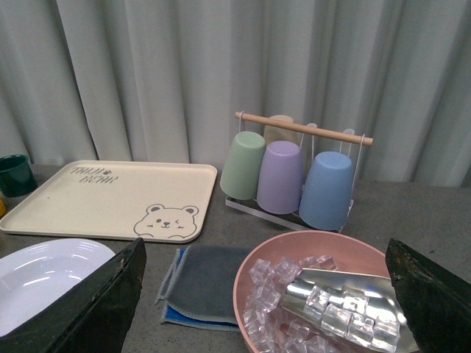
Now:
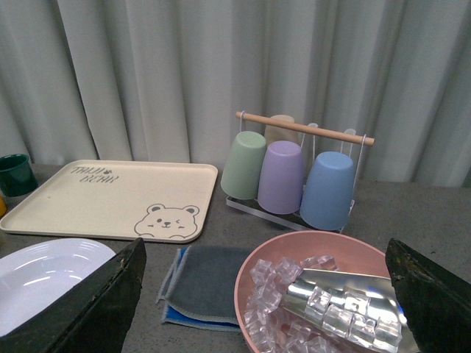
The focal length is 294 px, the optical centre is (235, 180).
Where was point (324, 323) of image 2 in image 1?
[323, 322]
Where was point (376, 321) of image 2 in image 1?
[374, 320]
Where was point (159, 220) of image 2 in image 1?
[158, 220]
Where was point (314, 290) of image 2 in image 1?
[313, 290]
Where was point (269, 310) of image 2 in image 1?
[268, 310]
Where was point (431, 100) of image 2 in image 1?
[430, 100]
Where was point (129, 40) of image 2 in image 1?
[128, 40]
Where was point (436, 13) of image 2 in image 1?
[434, 13]
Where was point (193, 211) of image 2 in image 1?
[192, 211]
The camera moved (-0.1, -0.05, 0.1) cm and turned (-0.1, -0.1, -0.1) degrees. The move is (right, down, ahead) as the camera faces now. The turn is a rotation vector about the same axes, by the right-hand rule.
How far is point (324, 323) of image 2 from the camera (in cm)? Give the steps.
In image 1: (323, 322)
Lens distortion: small
Corrected for the turn = (323, 322) rotated by (0.1, 0.1, 0.1) degrees = (323, 322)
Parallax in x = 323 - 324 = -1 px, too small to triangulate
Estimated depth: about 29.7 cm
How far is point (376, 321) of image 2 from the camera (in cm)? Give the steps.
In image 1: (374, 320)
Lens distortion: small
Corrected for the turn = (374, 320) rotated by (0.1, 0.1, 0.1) degrees = (374, 320)
Parallax in x = 374 - 376 = -2 px, too small to triangulate
Estimated depth: about 28.4 cm
